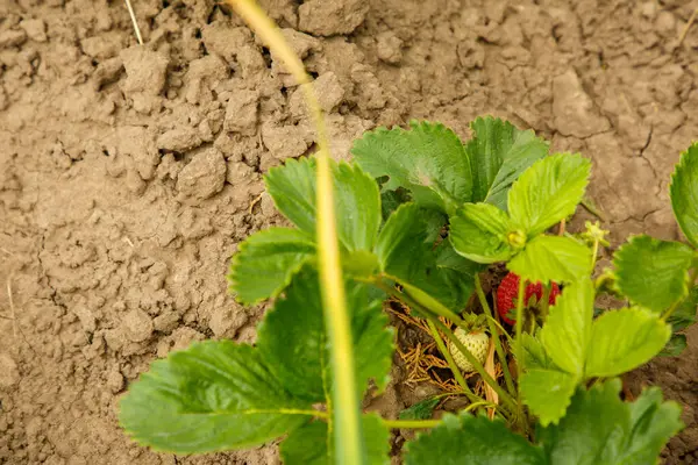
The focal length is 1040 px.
1. Before the grasp: does the red ripe strawberry located at (513, 293) fit within a 0.058 metres grip aperture? Answer in JSON.
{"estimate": true}
2. Before the grasp: does the unripe green strawberry located at (472, 347) fit within a 0.01 metres grip aperture? Answer in JSON.
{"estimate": false}
3. Before I do anything, I need to know how wide the curved green stalk located at (494, 335) is. Measure in metres. Answer in JSON.
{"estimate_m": 0.003}
4. To grasp the thin plant stem located at (520, 348), what opening width is needed? Measure in metres. Answer in JSON.
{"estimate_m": 0.004}
